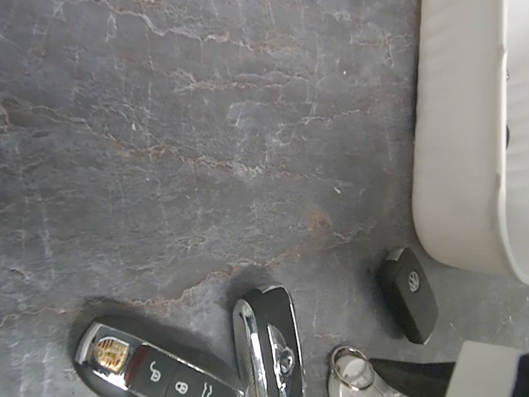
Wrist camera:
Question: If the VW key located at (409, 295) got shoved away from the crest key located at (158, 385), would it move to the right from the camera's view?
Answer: yes

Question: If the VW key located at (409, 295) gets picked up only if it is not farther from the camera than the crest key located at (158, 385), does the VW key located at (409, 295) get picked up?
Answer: no

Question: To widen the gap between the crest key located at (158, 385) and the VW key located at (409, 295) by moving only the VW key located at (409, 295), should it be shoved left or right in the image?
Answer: right

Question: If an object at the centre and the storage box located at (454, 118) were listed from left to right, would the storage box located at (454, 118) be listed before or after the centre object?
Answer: after

